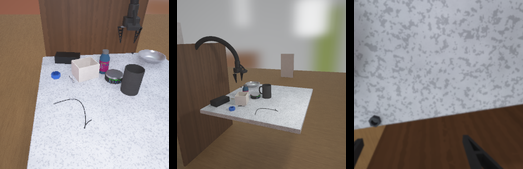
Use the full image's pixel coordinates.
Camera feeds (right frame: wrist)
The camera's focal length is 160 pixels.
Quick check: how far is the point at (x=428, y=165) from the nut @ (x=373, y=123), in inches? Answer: about 13.9 in
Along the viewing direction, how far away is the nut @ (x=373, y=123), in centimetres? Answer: about 19.7 cm
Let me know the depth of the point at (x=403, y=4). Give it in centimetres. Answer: about 16.3 cm
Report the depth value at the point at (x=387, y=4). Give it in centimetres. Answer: about 16.2 cm
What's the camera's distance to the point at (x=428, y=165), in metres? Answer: about 0.480 m
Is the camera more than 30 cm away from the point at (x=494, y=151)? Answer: yes
